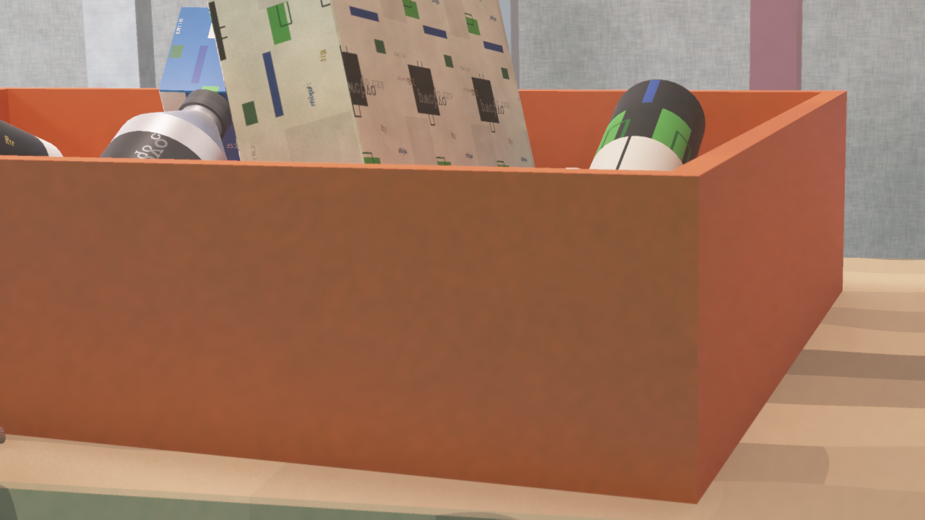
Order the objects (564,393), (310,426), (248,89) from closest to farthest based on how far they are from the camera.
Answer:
(564,393) < (310,426) < (248,89)

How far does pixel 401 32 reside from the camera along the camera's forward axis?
2.351 feet

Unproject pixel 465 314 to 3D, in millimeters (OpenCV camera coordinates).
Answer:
(1, 21, 576)

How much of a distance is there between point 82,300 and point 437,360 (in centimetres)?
16.0

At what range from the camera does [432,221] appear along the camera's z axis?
0.574 meters

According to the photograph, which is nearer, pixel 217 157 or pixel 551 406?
pixel 551 406

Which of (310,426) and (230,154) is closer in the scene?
(310,426)

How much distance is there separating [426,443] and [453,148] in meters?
0.198

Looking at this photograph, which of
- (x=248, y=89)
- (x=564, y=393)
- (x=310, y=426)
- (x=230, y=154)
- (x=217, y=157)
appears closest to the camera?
(x=564, y=393)

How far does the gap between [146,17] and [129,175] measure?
234.5cm

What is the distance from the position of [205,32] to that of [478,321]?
1.401 feet

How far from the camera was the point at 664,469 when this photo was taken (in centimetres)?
55.8

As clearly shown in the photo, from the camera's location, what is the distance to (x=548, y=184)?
55.5 cm

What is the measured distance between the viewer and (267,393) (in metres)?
0.614

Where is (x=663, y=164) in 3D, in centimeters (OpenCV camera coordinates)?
(10.4, -4.9, 79.1)

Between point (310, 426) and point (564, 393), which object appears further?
point (310, 426)

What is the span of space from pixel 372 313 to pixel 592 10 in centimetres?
346.1

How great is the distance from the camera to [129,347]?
0.634 meters

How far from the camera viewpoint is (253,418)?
61.8 centimetres

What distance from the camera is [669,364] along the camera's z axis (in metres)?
0.551

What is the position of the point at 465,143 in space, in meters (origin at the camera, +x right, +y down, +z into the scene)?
(0.001, -0.058, 0.760)

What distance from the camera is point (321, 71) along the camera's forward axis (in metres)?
0.657

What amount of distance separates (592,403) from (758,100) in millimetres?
396
